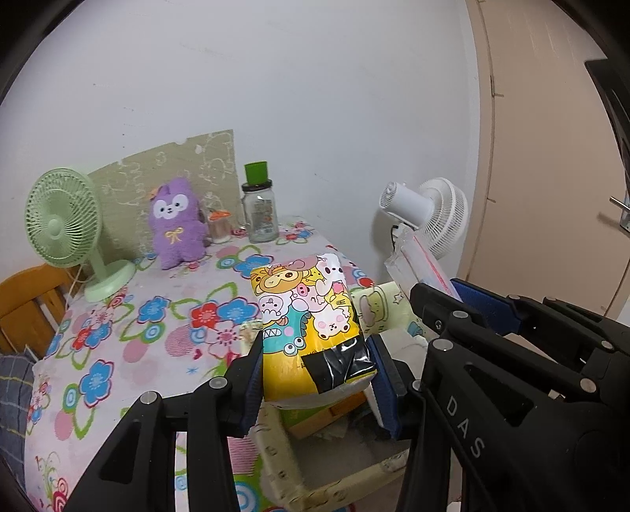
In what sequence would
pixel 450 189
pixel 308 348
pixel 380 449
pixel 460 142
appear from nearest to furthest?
pixel 308 348 < pixel 380 449 < pixel 450 189 < pixel 460 142

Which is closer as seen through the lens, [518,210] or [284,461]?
[284,461]

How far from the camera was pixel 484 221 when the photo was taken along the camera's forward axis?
37.43 inches

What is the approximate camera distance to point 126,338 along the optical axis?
0.306 meters

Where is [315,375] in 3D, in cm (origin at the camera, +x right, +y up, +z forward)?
(-0.1, -4.1, 9.5)

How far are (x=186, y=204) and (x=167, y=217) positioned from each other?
0.185 ft

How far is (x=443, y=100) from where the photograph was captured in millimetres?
690

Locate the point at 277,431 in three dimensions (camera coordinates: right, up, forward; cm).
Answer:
(-2.7, -10.7, 14.1)

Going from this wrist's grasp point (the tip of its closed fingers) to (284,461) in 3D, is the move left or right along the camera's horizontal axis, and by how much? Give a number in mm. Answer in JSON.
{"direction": "left", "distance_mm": 19}

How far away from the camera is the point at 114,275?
1.453 feet

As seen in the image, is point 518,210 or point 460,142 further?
point 460,142

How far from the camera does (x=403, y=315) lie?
256 mm

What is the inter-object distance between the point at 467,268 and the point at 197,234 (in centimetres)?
125.5

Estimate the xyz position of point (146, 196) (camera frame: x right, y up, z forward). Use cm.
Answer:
(-45.8, 21.2, 50.5)

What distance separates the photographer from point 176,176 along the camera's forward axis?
20.52 inches

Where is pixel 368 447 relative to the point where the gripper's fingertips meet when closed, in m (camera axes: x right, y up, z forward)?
(0.047, -0.123, 0.048)

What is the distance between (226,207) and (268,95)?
337 millimetres

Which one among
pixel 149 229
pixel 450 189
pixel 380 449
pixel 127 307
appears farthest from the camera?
pixel 450 189

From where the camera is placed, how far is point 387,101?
632 millimetres

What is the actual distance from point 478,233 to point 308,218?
0.872 m

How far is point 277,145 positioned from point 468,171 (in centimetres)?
89.1

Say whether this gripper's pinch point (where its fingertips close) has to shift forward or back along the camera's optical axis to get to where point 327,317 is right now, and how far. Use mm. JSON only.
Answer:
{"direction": "back", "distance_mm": 19}

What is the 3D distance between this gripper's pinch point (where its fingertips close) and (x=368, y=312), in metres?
0.123

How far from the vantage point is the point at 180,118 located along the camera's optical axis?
44.7 cm

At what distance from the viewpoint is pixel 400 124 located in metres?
0.694

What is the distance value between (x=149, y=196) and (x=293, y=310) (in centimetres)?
63.5

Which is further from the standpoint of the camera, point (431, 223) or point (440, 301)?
point (431, 223)
